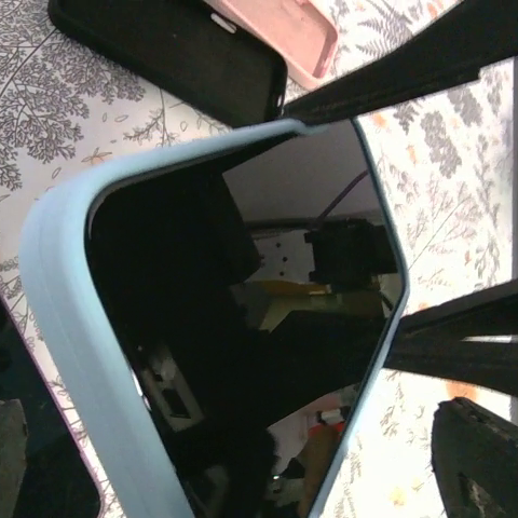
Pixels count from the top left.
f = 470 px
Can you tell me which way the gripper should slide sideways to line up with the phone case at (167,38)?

left

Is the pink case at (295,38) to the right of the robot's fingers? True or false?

true

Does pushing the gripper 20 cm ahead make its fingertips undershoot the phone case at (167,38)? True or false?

true

